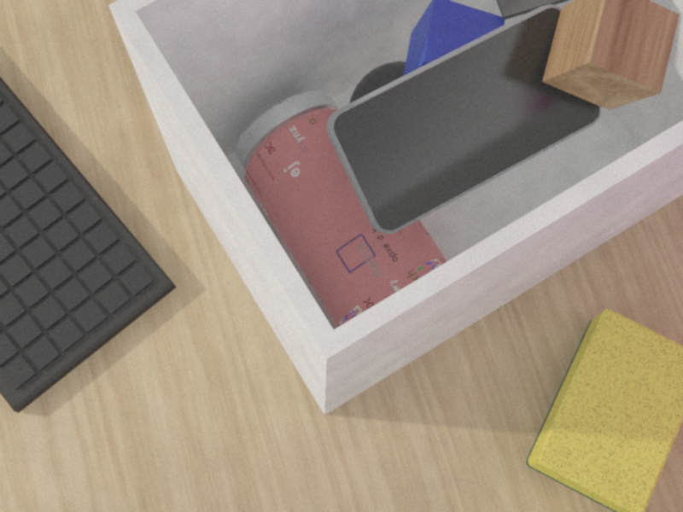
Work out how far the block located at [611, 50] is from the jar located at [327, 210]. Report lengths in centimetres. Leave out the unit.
19.0
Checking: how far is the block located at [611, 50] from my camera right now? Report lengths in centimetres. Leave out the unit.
46.2
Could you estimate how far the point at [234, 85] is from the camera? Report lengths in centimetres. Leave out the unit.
56.8
